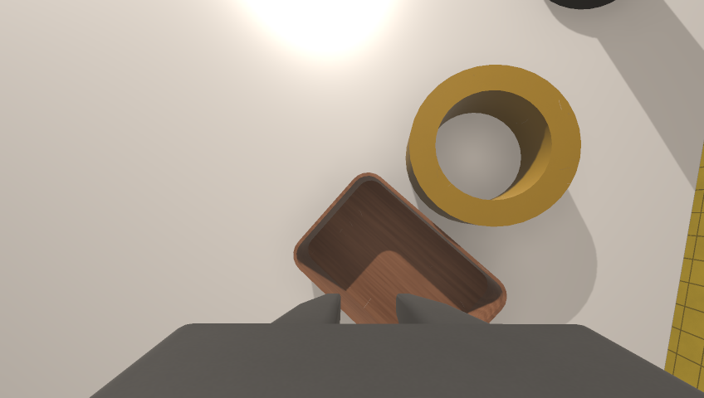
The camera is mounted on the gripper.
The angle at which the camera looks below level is 83°.
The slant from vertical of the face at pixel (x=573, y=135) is 90°.
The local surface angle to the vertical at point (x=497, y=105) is 0°.
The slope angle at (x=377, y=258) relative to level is 0°.
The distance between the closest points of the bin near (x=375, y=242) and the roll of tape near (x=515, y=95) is 1.0 centimeters.
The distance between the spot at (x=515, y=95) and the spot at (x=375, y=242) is 15.1 centimeters.
